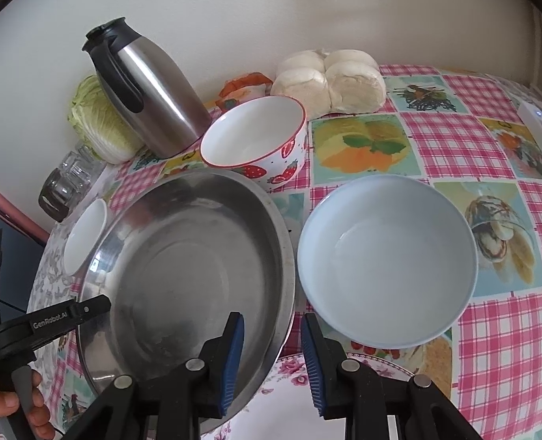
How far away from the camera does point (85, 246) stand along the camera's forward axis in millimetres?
266

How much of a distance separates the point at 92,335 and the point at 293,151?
0.870 ft

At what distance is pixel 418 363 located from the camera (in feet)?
0.41

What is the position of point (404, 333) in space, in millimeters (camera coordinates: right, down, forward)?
(74, 60, 107)

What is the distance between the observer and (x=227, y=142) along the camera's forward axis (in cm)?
26.6

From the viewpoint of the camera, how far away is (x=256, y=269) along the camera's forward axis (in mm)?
181

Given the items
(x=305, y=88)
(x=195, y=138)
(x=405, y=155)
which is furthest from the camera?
(x=195, y=138)

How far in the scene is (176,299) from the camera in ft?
0.63

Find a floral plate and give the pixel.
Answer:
[285, 430]

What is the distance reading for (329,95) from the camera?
0.27m

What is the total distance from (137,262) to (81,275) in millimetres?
100

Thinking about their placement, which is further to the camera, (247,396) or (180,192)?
(180,192)

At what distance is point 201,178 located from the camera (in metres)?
0.21

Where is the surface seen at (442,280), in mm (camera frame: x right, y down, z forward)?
(106, 33, 118)

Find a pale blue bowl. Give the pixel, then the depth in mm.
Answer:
(387, 261), 150 mm

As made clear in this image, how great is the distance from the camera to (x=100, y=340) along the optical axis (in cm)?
17.4

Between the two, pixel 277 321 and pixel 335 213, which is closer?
pixel 277 321

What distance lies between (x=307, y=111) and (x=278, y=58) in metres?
0.23

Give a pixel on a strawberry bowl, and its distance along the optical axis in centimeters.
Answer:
[257,139], 28.1 centimeters

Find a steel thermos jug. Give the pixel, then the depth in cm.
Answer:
[150,95], 29.9 cm

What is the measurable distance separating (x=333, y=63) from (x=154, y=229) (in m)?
0.30
